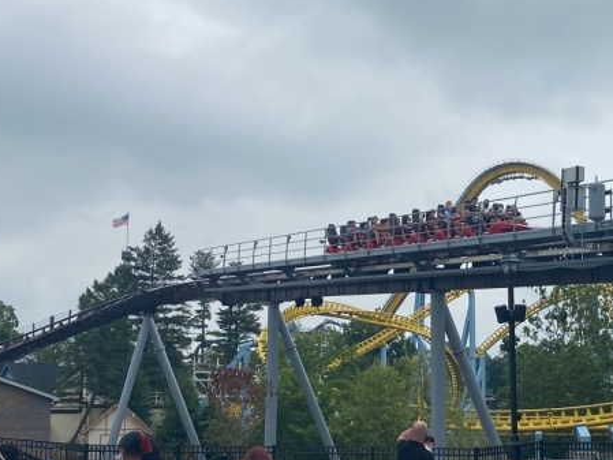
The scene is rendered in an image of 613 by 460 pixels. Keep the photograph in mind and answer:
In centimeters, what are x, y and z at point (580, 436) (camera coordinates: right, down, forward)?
(1279, 965, 4652)

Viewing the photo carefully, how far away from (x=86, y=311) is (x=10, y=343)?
26.3ft

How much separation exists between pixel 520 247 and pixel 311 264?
8672 millimetres

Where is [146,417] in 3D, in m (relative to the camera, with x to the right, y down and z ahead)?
(-11.55, 13.74, 76.80)

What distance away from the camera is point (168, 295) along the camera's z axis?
42.5 metres

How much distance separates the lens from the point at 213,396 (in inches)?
1598

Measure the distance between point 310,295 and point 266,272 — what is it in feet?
7.98

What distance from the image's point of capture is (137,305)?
147ft

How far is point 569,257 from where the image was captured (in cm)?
3063

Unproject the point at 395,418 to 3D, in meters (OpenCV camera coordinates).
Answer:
(4.25, 9.03, 48.71)

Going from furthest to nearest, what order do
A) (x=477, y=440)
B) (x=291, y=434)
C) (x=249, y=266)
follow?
(x=291, y=434) → (x=477, y=440) → (x=249, y=266)

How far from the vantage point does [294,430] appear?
55539 millimetres

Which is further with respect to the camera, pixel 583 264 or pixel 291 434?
pixel 291 434

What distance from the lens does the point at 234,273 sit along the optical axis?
38947 mm

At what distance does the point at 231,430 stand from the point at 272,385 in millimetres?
4881

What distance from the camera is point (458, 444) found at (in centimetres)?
4374

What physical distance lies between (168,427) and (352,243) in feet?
121

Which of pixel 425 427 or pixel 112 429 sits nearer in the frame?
pixel 425 427

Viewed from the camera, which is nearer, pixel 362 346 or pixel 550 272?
pixel 550 272

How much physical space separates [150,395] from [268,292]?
41.1 metres

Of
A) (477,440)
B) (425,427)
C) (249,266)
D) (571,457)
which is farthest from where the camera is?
(477,440)

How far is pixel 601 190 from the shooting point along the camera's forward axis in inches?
1015

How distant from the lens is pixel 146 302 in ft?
144
